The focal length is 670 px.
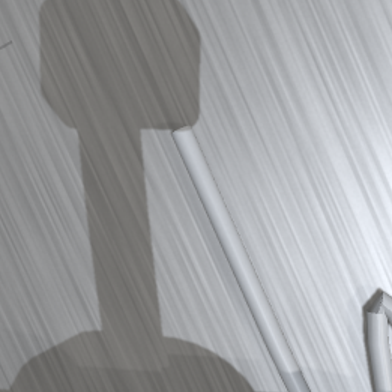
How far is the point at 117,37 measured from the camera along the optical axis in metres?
0.179

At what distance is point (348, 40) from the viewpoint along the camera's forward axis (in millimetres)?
165

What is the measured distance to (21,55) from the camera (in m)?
0.185

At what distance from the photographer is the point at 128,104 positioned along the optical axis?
0.179 m

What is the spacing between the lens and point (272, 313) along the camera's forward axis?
16.7 cm

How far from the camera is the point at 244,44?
171 mm

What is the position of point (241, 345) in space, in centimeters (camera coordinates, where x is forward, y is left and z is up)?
(17.3, -1.2, -3.9)

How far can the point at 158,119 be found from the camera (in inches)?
6.96

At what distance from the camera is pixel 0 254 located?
0.618ft

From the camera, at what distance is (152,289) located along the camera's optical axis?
179 millimetres
